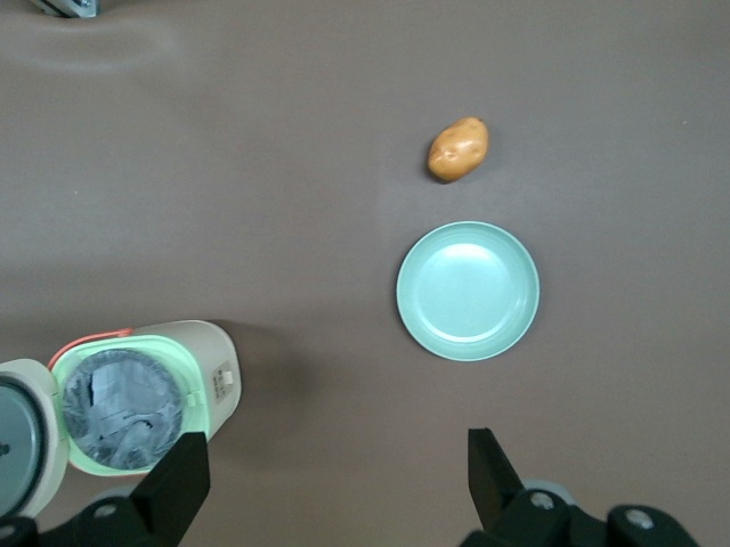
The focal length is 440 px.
Q: Now find how far the spot at pixel (211, 91) is from the pale green plate near (468, 290). Use millimetres. Not visible? Then just say not visible.
A: 474
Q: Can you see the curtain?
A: no
Q: The spot at pixel (673, 301) is less than 480 mm from camera, true?
A: no
Q: Please estimate how far the spot at pixel (568, 370) lies from the spot at pixel (59, 237). Use millimetres.
A: 789
